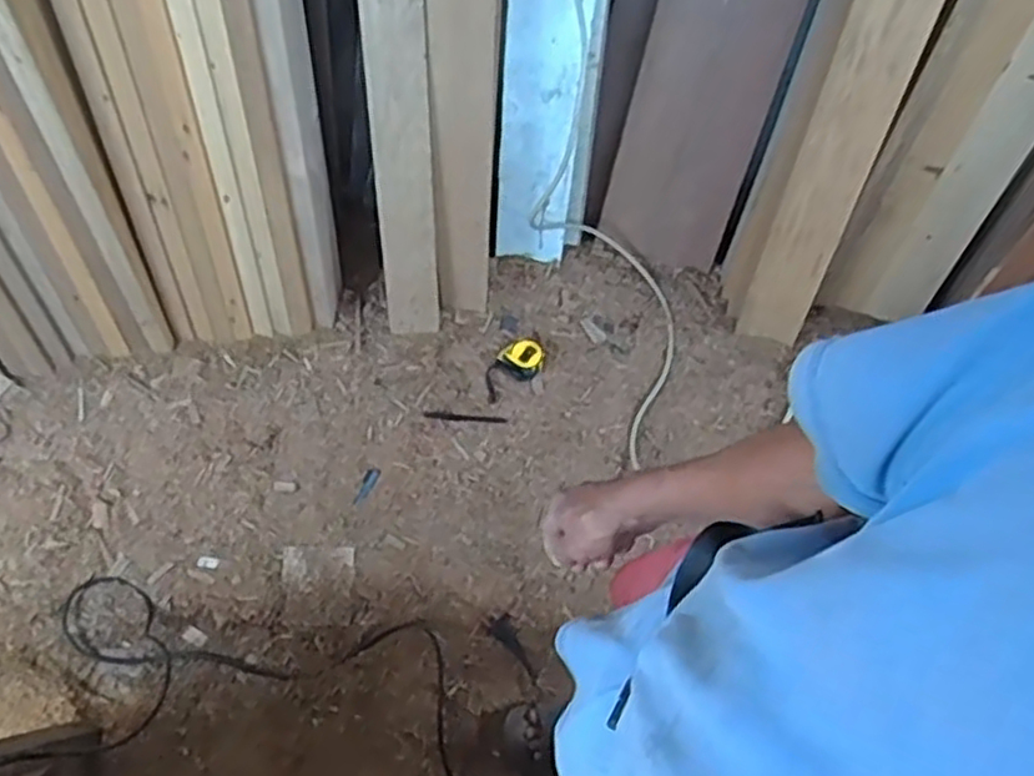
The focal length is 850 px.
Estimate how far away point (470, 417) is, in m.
1.482
